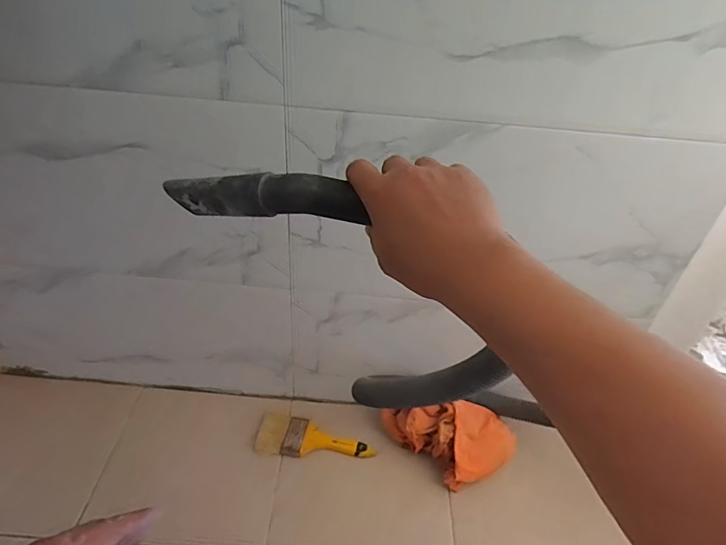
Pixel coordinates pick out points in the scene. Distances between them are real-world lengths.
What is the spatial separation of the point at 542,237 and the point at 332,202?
1.442 ft

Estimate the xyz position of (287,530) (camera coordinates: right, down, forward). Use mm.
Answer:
(-122, 417, 767)

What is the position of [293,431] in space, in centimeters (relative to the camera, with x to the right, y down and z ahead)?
(-12.7, 29.3, 86.9)

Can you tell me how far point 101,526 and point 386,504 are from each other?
1.811 ft

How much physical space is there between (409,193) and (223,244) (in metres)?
0.475

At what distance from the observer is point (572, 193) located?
64.5 cm

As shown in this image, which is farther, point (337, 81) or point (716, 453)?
point (337, 81)

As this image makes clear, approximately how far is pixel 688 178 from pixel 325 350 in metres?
0.614

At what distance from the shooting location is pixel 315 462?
0.845 metres

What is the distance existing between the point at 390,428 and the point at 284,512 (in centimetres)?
22.7

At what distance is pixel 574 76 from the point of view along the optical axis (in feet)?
1.844

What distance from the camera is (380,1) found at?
1.651 feet

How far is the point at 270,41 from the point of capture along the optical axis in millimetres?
533

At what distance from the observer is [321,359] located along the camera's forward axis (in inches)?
34.52

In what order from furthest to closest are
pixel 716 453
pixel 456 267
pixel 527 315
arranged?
pixel 456 267 > pixel 527 315 > pixel 716 453

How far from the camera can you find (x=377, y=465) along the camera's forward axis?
85.2cm

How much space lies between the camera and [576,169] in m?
0.622

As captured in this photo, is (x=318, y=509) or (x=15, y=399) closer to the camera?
(x=318, y=509)

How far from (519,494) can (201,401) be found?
612 millimetres

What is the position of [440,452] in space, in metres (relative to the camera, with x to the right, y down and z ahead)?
(0.133, 0.309, 0.812)

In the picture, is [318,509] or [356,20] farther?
[318,509]

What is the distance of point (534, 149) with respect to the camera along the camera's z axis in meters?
0.608

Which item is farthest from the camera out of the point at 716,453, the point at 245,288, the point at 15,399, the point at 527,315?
the point at 15,399
